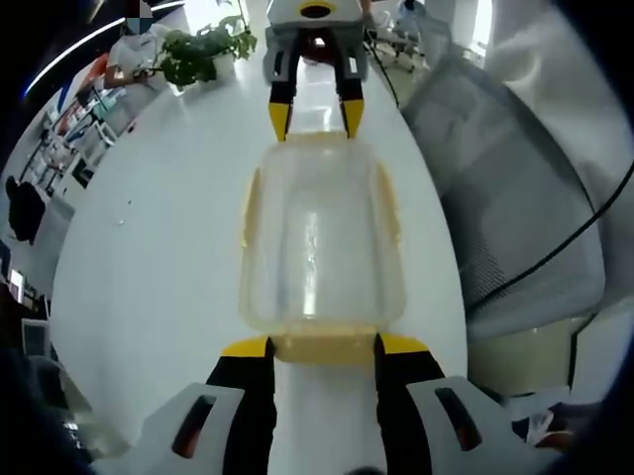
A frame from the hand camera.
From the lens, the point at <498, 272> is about 17.3 centimetres away.
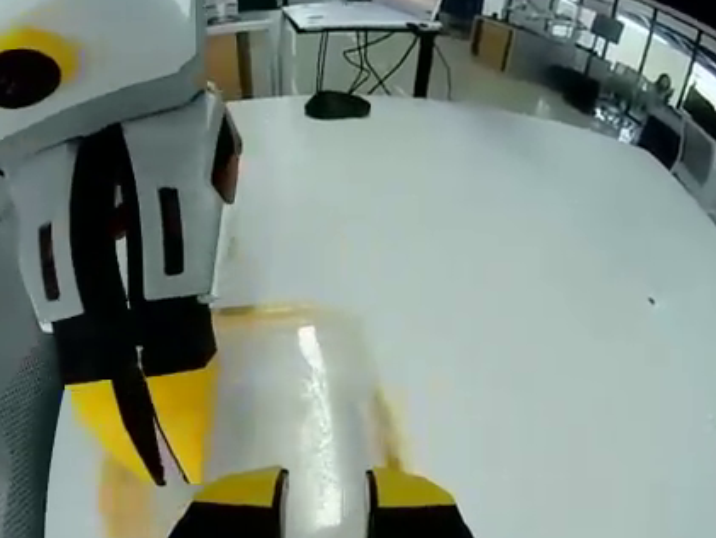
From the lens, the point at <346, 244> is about 32.4 centimetres away.
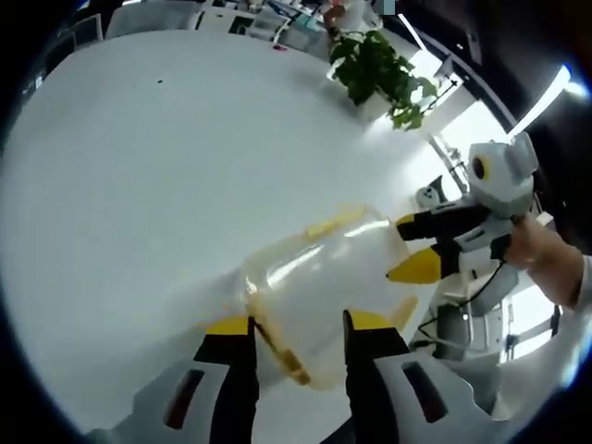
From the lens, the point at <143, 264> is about 12.8 centimetres away.
